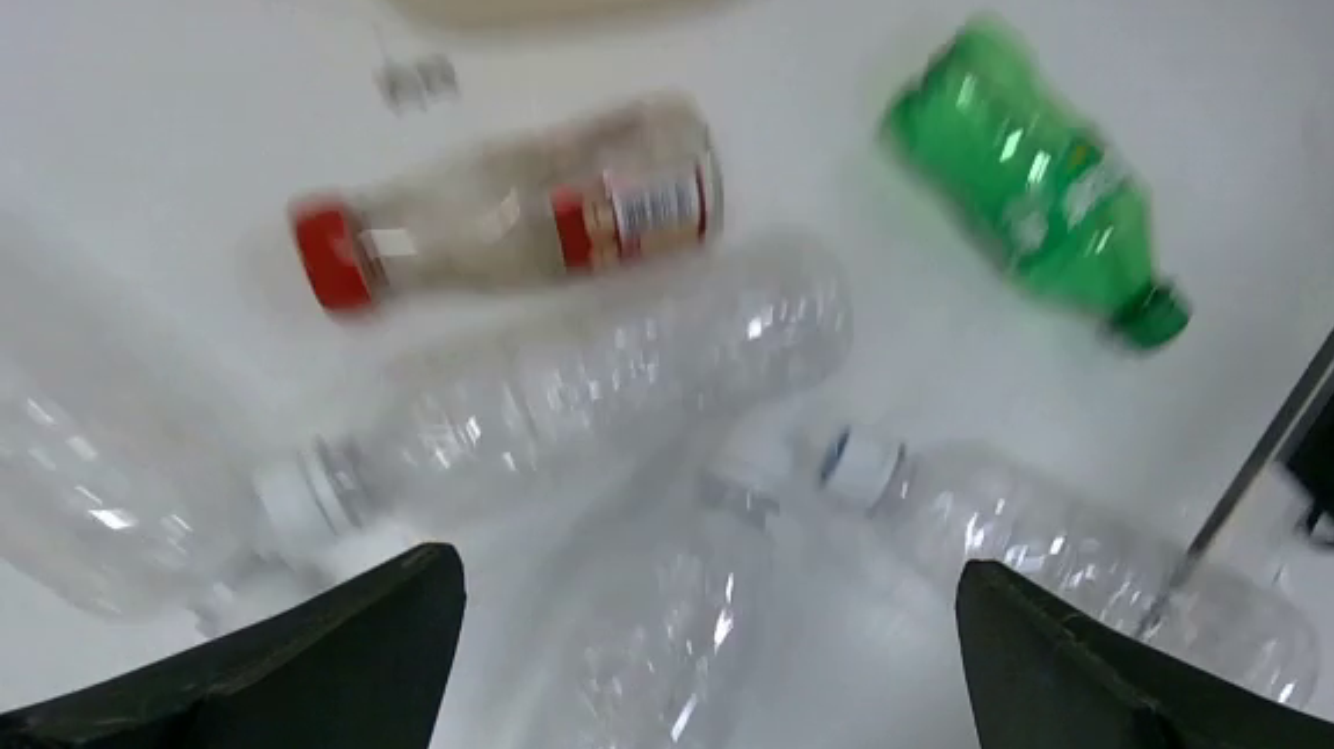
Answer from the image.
which one's actually smaller, the white cap at (859, 467) or the green bottle?
The white cap.
If someone slid the green bottle over to the white cap at (859, 467), would it travel up or down in the frame?
Down.
Should the green bottle go left or right if it is to be horizontally centred in this photo?
Left.
